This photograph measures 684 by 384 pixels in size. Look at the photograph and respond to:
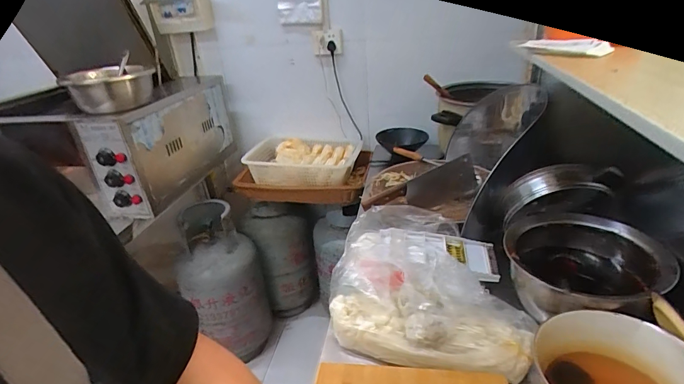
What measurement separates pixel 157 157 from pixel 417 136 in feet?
2.741

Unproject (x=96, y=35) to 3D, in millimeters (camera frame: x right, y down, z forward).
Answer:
(-784, -500, 1252)

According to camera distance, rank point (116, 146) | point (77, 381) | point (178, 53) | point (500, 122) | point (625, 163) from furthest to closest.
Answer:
point (178, 53) > point (500, 122) > point (116, 146) > point (625, 163) > point (77, 381)

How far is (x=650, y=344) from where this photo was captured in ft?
1.919

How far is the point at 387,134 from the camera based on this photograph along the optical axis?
1517mm

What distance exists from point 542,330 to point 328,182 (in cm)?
83.2

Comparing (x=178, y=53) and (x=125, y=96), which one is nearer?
(x=125, y=96)

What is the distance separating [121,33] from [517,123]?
48.68 inches

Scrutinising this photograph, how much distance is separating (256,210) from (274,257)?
0.216 meters

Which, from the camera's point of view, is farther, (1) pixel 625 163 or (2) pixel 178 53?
(2) pixel 178 53

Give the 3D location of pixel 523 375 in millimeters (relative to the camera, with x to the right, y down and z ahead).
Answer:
(287, 291, 621)

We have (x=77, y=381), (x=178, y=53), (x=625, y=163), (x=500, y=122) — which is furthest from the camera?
(x=178, y=53)

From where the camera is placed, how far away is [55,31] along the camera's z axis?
51.56 inches

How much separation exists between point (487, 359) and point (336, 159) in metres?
0.871

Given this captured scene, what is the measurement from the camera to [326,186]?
132.4 centimetres

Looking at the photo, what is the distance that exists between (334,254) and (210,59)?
829 mm

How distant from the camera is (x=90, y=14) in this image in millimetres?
1223

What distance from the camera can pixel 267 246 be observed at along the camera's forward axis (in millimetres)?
1619

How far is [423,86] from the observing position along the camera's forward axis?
1.170 m

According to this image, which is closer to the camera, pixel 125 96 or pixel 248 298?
pixel 125 96

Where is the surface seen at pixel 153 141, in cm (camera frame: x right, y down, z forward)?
(-52.9, -14.2, 109.9)

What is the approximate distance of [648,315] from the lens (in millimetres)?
593

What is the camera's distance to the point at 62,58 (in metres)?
1.351
